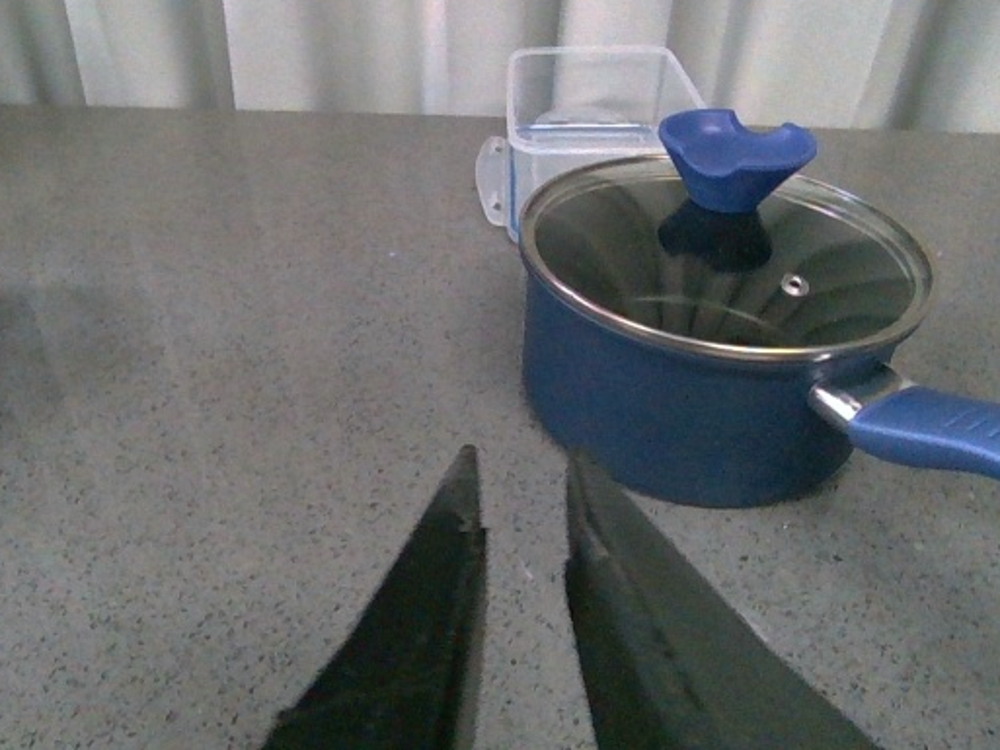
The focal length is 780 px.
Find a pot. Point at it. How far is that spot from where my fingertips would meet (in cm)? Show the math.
Where the fingertips would meet: pixel (502, 466), depth ≈ 10.0 cm
Pot: pixel (689, 384), depth ≈ 29.2 cm
Forward = object depth - fingertip depth = 29.2 - 10.0 = 19.2 cm
Right of the fingertips ≈ 8.5 cm
Down from the fingertips ≈ 1.2 cm
Straight-line distance = √(forward² + right² + down²) = √(19.2² + 8.5² + 1.2²) = 21.0 cm
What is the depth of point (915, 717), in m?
0.26
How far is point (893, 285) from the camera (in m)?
0.31
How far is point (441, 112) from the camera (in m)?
0.74
